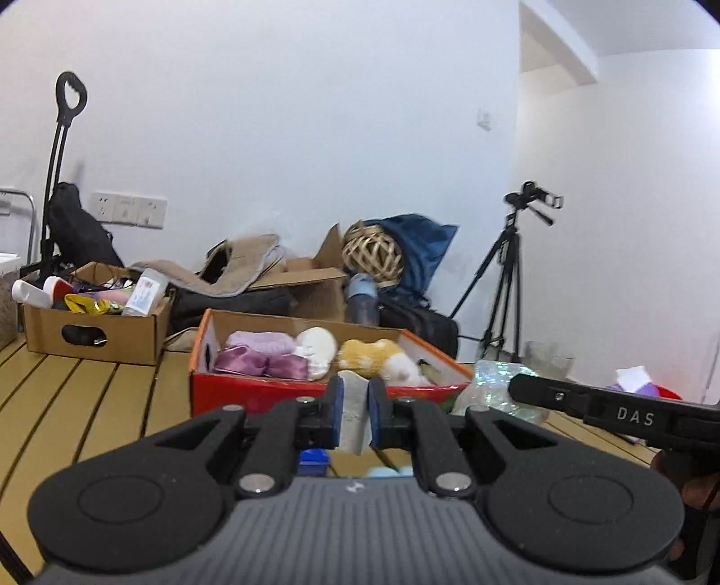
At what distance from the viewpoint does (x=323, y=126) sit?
1.007 metres

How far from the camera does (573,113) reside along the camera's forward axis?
6.366ft

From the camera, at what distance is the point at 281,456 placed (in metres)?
0.070

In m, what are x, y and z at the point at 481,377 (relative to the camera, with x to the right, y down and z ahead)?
(0.078, 0.047, 0.197)

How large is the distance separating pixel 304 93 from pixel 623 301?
2.127 metres

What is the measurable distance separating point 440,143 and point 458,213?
297 mm

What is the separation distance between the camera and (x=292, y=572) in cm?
3.7

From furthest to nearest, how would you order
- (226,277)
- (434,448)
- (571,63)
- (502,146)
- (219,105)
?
(571,63) → (502,146) → (219,105) → (226,277) → (434,448)

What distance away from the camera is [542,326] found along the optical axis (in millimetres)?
2165

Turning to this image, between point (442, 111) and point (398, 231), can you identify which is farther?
point (442, 111)

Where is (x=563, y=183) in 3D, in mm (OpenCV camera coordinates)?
(1542, -887, 2054)

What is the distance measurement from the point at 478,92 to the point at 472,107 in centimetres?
9.9

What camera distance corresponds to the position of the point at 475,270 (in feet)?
4.703

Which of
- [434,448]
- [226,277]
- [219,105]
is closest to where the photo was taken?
[434,448]

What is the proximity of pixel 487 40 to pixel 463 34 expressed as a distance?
0.176m

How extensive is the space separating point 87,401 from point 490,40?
196.9 centimetres

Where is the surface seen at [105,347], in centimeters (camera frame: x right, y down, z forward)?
(-33.4, 6.0, 35.1)

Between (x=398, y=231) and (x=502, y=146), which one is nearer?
(x=398, y=231)

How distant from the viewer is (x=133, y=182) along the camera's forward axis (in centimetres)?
79.4

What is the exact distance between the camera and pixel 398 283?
1042mm

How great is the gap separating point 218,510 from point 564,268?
249.8cm

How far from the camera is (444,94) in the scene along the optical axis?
3.847 ft
